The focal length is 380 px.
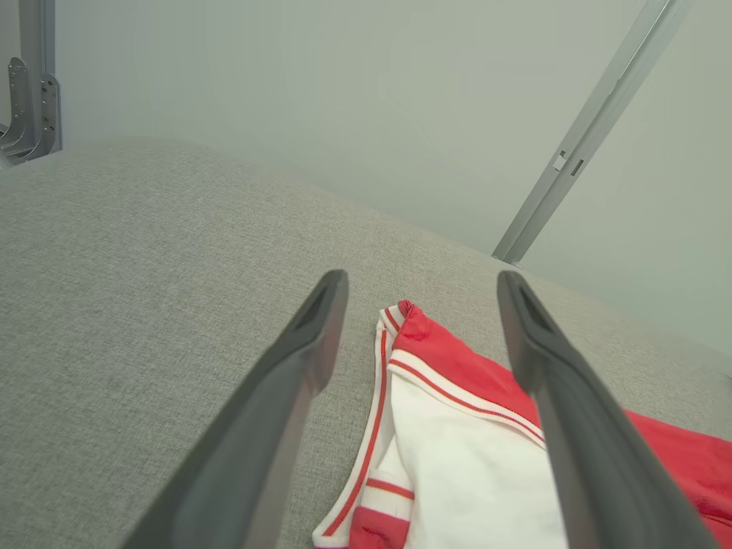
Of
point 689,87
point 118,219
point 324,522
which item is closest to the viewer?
point 324,522

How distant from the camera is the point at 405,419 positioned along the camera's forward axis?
22.8 cm

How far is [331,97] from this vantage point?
61.8cm

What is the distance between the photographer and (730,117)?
20.42 inches

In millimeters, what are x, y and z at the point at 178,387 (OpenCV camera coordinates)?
(-98, 60, 209)

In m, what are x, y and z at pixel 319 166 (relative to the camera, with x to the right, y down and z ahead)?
(-0.082, -0.197, 0.688)

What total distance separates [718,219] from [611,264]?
0.204 m

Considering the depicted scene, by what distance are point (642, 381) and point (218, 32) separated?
75.1 cm

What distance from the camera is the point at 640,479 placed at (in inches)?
2.12

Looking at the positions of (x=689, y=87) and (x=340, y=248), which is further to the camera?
(x=689, y=87)

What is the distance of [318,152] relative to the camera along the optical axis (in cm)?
67.4

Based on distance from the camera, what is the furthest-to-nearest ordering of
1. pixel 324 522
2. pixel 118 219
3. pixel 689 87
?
pixel 689 87 → pixel 118 219 → pixel 324 522

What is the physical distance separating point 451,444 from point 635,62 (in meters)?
0.627

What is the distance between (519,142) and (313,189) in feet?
1.245

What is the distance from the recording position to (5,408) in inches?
7.04

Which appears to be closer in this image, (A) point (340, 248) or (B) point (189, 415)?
(B) point (189, 415)

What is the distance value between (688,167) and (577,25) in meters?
0.317

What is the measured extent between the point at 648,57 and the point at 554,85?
0.466 ft

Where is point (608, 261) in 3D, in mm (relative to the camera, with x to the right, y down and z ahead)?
(485, -26, 693)

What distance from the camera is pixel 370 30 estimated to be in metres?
0.553

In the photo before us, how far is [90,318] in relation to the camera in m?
0.224

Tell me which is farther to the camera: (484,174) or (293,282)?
(484,174)

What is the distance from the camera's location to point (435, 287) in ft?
1.169
